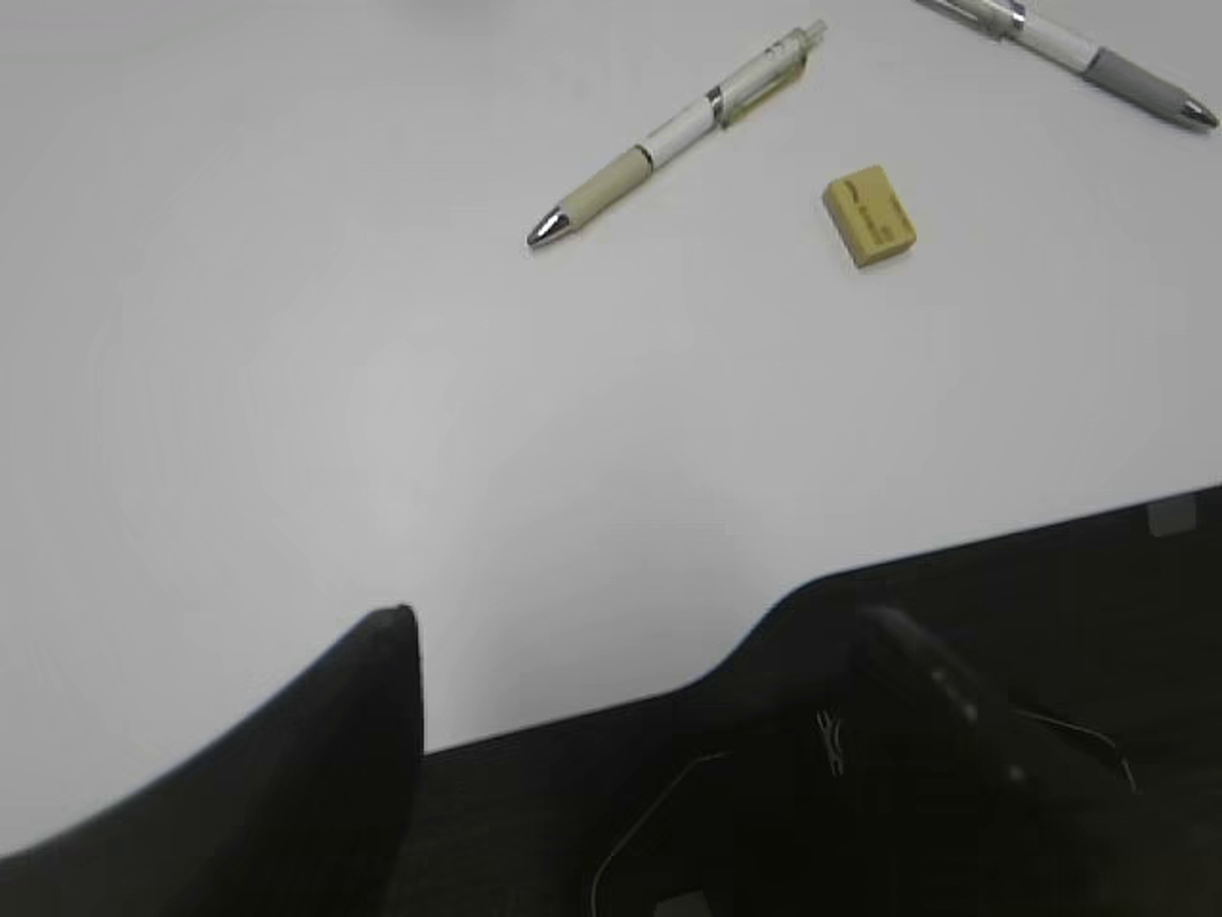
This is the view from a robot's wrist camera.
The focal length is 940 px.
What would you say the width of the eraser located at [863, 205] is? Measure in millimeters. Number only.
23
